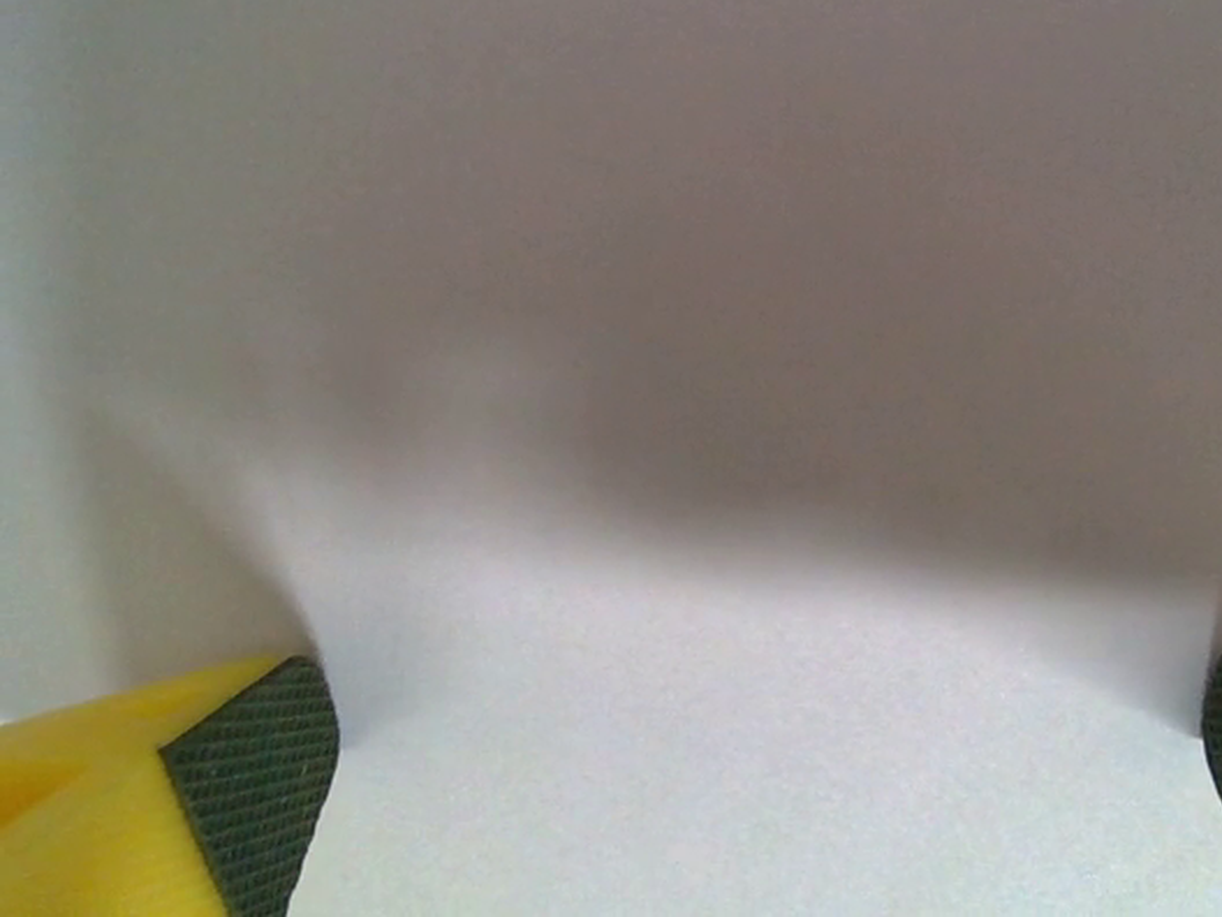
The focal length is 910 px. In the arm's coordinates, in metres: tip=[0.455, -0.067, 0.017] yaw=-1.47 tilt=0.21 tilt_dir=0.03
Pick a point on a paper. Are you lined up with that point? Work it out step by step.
Paper: pixel (762, 732)
Where the gripper would land: (765, 680)
Gap right in the image ≈ 0.000 m
Gap up in the image ≈ -0.006 m
Image right, in the arm's axes = (cos(yaw), sin(yaw)) = (cos(-1.47), sin(-1.47)) = (0.101, -0.995)
Image up, in the arm's axes = (-sin(yaw), cos(yaw)) = (0.995, 0.101)
Move = gap right * image right + gap up * image up = 0.000 * (0.101, -0.995) + (-0.006) * (0.995, 0.101) = (-0.006, -0.001) m
New position = tip + move = (0.455, -0.067) + (-0.006, -0.001) = (0.449, -0.068) m
Length of the move = sqrt((-0.006)^2 + (-0.001)^2) = 0.006 m
Lined up (within 0.02 m)? 0.006 < 0.02, so yes
